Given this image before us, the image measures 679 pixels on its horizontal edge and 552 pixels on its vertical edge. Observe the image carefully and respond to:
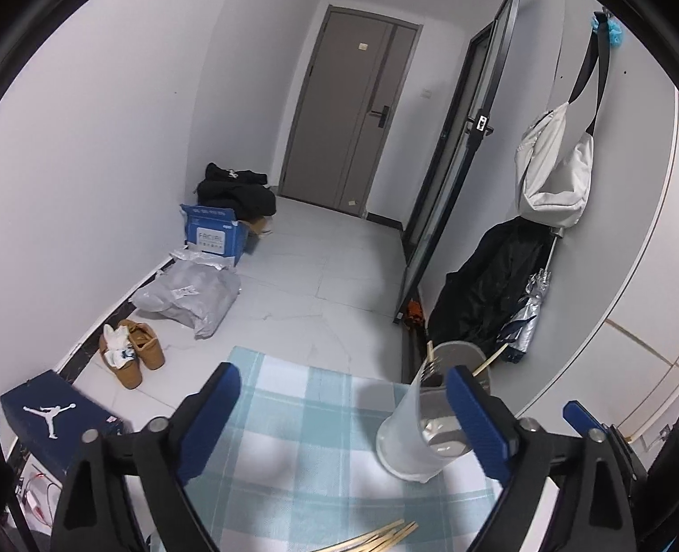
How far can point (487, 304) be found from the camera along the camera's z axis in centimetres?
55.8

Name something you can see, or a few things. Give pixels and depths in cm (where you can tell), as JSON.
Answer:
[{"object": "clear cup", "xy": [424, 419]}, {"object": "checked cloth", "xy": [298, 419], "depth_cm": 34.0}]

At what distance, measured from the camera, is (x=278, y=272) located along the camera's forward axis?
55.77 inches

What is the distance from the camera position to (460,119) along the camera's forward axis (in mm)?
1631

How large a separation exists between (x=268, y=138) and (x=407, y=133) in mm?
1188

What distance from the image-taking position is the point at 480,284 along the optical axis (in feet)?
1.85

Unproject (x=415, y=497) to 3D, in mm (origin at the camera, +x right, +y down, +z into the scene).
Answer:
(102, 294, 267)

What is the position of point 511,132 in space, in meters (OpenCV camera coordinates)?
(0.629, -0.545, 0.763)

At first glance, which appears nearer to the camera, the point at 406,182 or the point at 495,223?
the point at 495,223

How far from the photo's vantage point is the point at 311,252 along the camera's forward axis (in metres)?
1.70

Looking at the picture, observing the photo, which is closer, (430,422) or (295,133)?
(430,422)

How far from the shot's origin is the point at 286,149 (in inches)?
90.94

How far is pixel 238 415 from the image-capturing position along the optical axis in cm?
31.8

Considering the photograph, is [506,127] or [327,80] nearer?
[506,127]

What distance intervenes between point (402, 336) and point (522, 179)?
91.9 centimetres

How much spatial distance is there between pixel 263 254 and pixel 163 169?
771mm

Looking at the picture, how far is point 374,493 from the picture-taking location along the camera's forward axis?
0.27 metres

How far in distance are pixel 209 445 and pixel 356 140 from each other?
2.52 m
